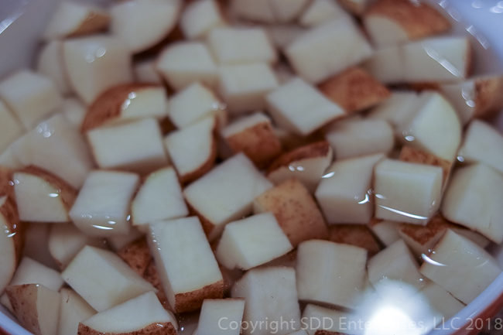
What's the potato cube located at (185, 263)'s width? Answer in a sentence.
My estimate is 1.6 cm.

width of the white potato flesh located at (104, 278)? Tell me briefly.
Probably around 1.7 cm.

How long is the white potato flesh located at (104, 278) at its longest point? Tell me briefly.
around 2.6 cm

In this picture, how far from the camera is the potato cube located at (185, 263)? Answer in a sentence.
It's about 18.9 cm away.

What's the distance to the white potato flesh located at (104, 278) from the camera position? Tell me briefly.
18.8 cm from the camera.

